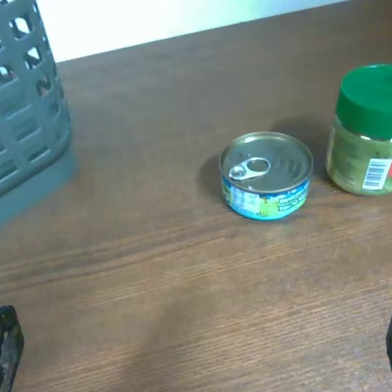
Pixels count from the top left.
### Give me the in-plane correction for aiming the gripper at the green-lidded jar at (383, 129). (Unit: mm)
Just 122 millimeters right and 10 millimeters up.

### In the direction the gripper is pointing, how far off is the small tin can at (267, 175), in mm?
Around 188 millimeters to go.

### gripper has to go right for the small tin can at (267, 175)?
yes

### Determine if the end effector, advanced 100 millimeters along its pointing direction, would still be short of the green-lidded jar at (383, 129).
yes

